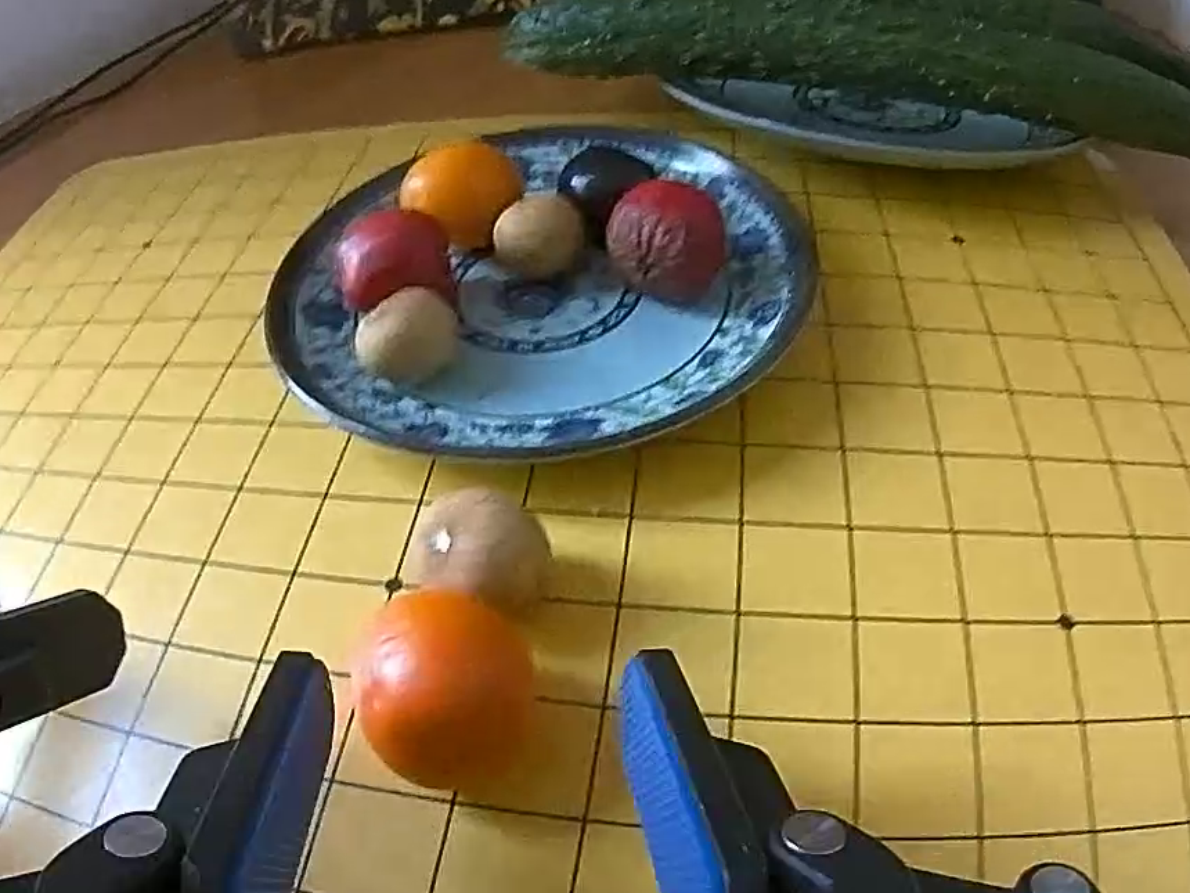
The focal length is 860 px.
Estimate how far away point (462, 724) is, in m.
0.129
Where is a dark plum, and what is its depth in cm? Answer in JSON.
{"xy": [605, 176], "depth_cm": 23.0}
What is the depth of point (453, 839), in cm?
14.0
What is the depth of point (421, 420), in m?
0.201
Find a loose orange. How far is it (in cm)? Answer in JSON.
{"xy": [446, 688], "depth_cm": 12.9}
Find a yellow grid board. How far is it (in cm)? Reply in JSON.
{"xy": [1034, 522], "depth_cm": 16.0}
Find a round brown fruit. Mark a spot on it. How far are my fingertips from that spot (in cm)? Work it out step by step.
Where the fingertips would meet: at (490, 686), depth: about 12.9 cm
Round brown fruit: at (483, 550), depth: about 15.2 cm
Ahead = object depth - fingertip depth = 15.2 - 12.9 = 2.3 cm
Right of the fingertips: about -0.1 cm
Down from the fingertips: about -1.9 cm
Distance = sqrt(ahead^2 + right^2 + down^2) = sqrt(2.3^2 + (-0.1)^2 + (-1.9)^2) = 3.0 cm
